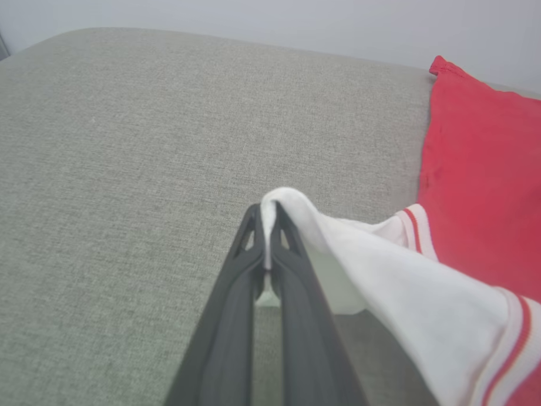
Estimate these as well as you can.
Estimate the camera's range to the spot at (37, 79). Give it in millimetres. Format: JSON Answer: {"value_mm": 272}
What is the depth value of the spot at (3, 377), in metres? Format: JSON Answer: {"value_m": 0.122}
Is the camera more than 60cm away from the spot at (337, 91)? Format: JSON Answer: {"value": false}
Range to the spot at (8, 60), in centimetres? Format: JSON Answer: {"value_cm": 31.6}
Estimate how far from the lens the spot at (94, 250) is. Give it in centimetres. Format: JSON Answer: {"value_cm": 15.7}
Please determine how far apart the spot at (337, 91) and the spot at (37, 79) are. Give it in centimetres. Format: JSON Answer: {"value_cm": 29.7}
